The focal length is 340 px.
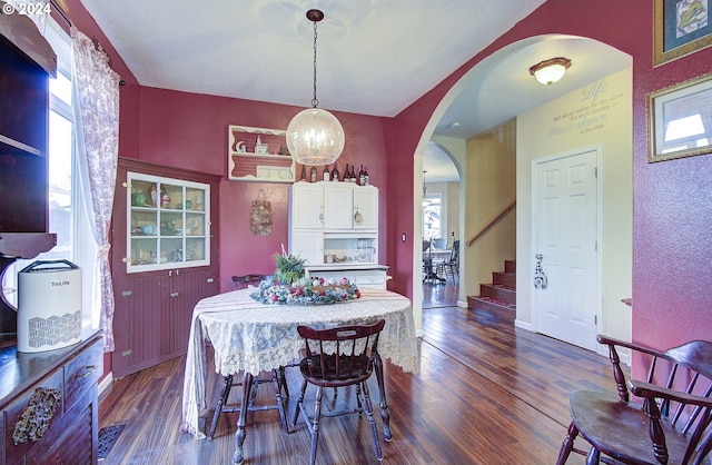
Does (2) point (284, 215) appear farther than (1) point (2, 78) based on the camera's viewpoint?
Yes

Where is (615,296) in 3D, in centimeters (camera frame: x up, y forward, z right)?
(-66, 347, 268)

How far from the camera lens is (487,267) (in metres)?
5.77

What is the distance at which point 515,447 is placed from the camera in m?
2.01

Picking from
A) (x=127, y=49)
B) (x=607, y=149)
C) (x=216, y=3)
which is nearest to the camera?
(x=216, y=3)

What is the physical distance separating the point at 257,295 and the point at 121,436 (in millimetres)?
1166

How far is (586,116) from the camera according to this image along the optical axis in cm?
372

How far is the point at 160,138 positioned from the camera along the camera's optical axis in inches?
149

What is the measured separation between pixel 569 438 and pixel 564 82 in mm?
3534

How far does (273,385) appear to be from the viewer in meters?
2.87

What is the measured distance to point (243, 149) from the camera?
4098mm

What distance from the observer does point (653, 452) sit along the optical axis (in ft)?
4.00

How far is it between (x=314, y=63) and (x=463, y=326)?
368cm

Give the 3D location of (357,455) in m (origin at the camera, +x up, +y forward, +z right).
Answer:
(-1.29, 1.95, 0.01)

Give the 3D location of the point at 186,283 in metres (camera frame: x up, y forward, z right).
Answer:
(-0.53, 3.53, -1.79)

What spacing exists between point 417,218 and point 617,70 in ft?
8.11

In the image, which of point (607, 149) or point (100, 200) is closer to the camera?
point (100, 200)

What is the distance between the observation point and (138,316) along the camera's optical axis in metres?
3.06

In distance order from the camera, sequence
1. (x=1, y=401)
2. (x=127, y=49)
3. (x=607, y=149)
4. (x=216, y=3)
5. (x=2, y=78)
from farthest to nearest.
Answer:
1. (x=607, y=149)
2. (x=127, y=49)
3. (x=216, y=3)
4. (x=2, y=78)
5. (x=1, y=401)

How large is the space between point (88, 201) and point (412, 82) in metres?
3.13

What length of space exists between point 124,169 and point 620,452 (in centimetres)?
376

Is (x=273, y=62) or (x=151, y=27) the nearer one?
(x=151, y=27)

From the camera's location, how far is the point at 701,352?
4.48ft
